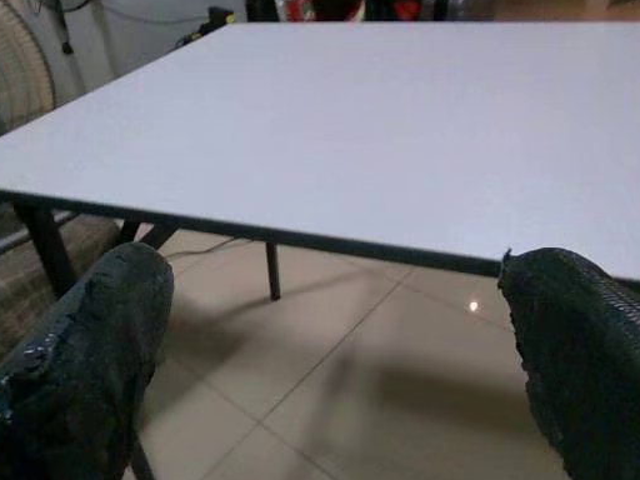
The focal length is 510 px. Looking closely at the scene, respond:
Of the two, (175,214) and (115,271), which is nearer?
(115,271)

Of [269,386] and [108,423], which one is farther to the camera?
[269,386]

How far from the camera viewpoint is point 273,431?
0.919 m

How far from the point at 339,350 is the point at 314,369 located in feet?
0.231

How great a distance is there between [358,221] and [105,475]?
31.3 cm

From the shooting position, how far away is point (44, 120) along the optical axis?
2.047 feet

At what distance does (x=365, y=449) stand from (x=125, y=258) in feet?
2.912

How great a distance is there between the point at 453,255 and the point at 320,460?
66.5 centimetres

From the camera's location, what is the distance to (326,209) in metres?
0.393

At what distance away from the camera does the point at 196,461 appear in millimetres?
886

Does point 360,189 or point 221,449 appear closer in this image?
point 360,189

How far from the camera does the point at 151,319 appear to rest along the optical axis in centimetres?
8.7

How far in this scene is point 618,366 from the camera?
0.227 feet

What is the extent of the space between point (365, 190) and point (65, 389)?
14.09 inches

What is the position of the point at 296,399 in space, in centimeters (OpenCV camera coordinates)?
(-4.4, 30.4, 97.8)

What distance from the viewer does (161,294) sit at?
93mm

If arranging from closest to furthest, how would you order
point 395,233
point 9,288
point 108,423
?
point 108,423 < point 395,233 < point 9,288

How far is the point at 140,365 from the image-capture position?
0.080 m

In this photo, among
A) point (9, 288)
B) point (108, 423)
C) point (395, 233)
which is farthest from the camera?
point (9, 288)

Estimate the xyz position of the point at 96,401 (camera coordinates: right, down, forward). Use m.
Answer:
(-0.030, 0.022, 0.068)

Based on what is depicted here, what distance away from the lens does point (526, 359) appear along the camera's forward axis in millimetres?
94

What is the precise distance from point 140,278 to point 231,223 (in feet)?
1.029

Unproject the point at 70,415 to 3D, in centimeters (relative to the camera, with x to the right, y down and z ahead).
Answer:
(-3.1, 2.2, 6.3)
